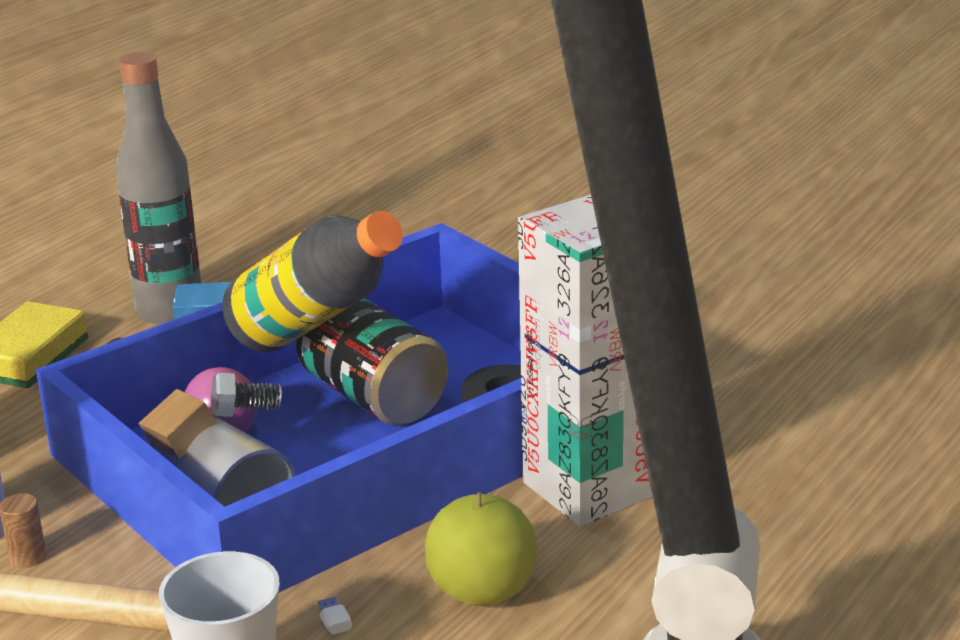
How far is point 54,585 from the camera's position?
3.730ft

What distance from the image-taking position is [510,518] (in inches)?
44.23

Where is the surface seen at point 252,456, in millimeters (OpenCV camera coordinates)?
(-164, 98, 1251)

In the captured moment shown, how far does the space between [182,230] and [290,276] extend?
0.247 meters

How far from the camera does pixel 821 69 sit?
6.592ft

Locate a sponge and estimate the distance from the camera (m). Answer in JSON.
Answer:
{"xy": [37, 340], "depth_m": 1.430}

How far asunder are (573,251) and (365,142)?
767 millimetres

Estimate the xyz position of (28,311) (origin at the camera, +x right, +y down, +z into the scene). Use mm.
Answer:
(-383, -7, 1475)

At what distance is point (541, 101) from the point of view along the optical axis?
76.58 inches

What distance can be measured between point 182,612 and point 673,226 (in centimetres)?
39.9

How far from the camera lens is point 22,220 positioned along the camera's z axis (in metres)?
1.704

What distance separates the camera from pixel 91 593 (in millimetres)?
1130

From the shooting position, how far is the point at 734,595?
0.985 metres

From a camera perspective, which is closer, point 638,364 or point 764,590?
point 638,364

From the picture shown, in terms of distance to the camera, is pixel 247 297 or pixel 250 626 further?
pixel 247 297

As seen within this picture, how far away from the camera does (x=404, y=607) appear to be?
1.147 metres

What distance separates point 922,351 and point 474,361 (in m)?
0.368

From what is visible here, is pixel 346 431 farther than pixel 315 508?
Yes
